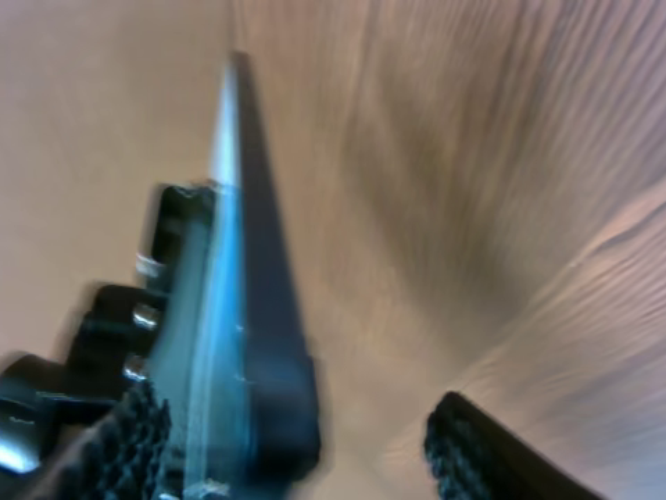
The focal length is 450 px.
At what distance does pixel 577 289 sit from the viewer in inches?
12.99

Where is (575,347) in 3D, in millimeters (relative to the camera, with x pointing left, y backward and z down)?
(-189, -361, 77)

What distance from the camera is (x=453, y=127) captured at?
0.328 m

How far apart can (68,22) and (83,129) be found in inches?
3.74

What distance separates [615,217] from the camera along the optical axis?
0.283m

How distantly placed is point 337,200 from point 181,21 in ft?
0.738

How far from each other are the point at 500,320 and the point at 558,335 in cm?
5.0

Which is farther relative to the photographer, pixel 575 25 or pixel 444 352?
pixel 444 352

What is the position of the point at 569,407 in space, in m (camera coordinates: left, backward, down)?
(-0.206, -0.402, 0.138)

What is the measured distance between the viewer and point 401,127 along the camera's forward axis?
1.186ft

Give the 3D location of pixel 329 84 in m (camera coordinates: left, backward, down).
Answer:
(0.003, -0.393, -0.145)

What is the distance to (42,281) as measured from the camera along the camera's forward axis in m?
0.468

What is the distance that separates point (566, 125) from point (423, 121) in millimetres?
102

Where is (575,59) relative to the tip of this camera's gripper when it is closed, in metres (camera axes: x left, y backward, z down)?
(-0.137, -0.156, -0.139)

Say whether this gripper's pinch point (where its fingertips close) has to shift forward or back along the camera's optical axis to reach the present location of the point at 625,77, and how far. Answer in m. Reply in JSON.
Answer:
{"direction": "forward", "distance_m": 0.145}

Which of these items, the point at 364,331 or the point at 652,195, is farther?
the point at 364,331

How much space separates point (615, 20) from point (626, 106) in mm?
44

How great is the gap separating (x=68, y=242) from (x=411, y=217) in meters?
0.355

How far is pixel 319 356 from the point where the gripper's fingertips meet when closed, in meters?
0.676

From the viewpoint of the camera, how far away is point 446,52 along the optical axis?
300 mm

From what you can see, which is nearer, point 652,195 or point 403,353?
point 652,195

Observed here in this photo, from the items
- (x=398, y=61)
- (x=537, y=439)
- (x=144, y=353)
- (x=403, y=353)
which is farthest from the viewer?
(x=403, y=353)

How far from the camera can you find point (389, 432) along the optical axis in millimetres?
722

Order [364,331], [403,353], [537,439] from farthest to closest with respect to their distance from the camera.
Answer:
[364,331] > [403,353] > [537,439]

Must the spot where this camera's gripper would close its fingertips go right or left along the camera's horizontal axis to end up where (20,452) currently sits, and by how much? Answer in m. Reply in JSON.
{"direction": "left", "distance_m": 0.131}

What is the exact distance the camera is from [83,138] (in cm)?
40.1

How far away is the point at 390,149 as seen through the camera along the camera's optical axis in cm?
38.4
